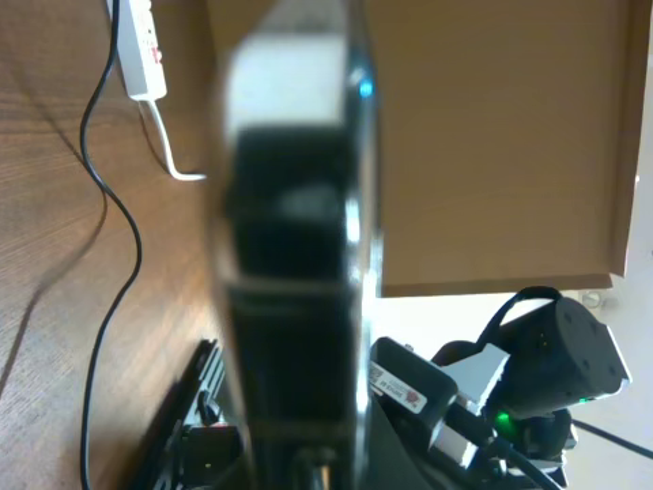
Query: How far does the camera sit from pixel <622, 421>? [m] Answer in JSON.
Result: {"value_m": 2.946}
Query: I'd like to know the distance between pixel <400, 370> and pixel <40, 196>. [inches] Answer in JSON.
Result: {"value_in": 11.6}
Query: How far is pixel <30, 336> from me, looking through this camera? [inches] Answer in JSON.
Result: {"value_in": 12.1}
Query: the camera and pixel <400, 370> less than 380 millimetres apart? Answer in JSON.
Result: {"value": true}
